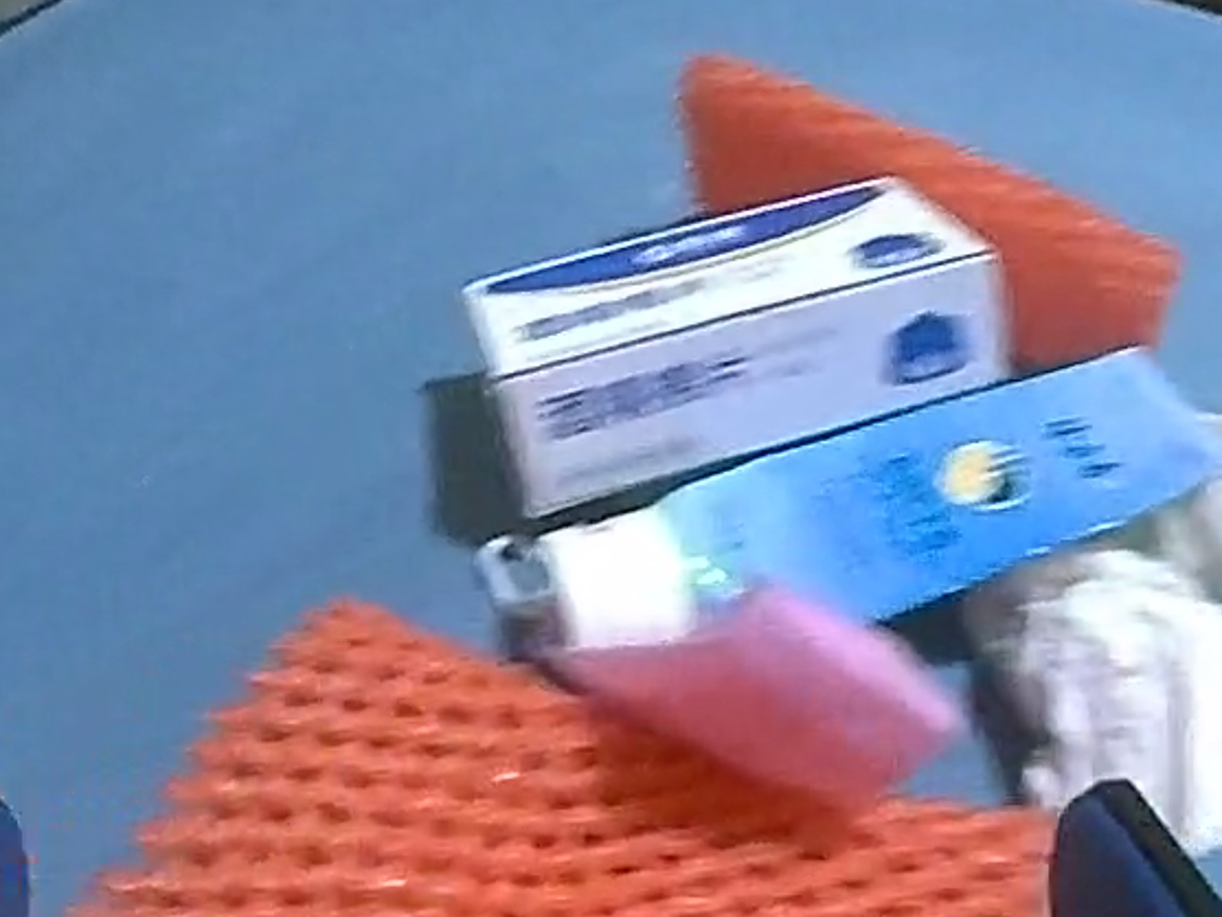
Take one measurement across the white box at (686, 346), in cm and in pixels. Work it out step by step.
True size ≈ 10.4 cm
Edges: (493, 403), (992, 257)
Size in pixels = √((992 - 493)² + (403 - 257)²) = 520 px
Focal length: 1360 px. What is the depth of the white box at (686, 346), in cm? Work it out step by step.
Distance = focal length · true size / size in pixels = 1360 · 10.4 / 520 = 27.2 cm
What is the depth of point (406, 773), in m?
0.20
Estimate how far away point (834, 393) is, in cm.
26.7
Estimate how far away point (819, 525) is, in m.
0.26
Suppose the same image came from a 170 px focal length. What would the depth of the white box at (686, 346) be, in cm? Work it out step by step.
Distance = focal length · true size / size in pixels = 170 · 10.4 / 520 = 3.4 cm
